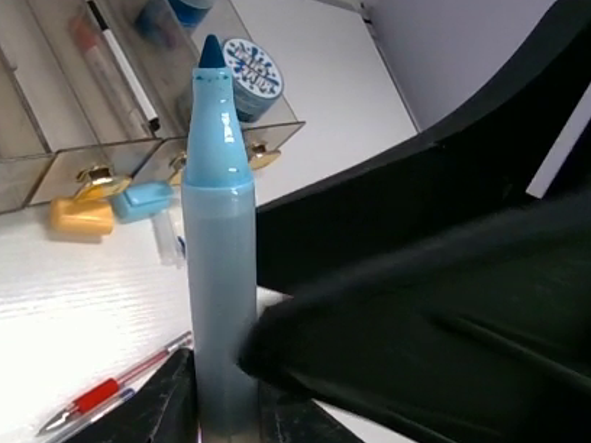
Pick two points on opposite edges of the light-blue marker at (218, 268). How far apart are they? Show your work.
Actual size ≈ 1.4 cm
Edges: (189, 269), (255, 267)
Size in pixels = sqrt((255 - 189)^2 + (269 - 267)^2) = 66 px
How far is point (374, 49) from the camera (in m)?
0.767
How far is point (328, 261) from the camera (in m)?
0.148
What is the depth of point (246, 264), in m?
0.115
